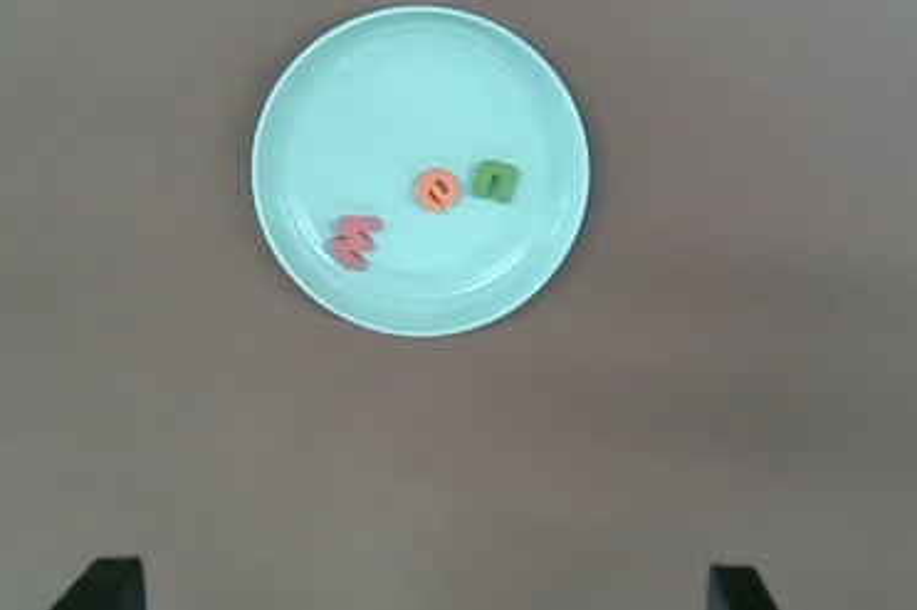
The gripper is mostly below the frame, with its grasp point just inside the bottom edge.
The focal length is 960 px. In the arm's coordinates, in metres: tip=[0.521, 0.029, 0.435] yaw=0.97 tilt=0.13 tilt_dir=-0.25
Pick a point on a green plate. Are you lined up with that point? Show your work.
Green plate: at (416, 87)
Where the gripper would land: (439, 169)
Gap right in the image ≈ -0.012 m
Gap up in the image ≈ 0.050 m
Image right, in the arm's axes = (cos(yaw), sin(yaw)) = (cos(0.97), sin(0.97)) = (0.565, 0.825)
Image up, in the arm's axes = (-sin(yaw), cos(yaw)) = (-0.825, 0.565)
Move = gap right × image right + gap up × image up = -0.012 × (0.565, 0.825) + 0.050 × (-0.825, 0.565) = (-0.048, 0.018) m
New position = tip + move = (0.521, 0.029) + (-0.048, 0.018) = (0.473, 0.047) m
Length of the move = √((-0.048)² + 0.018²) = 0.051 m
Lined up (within 0.02 m)? 0.051 ≥ 0.02, so no
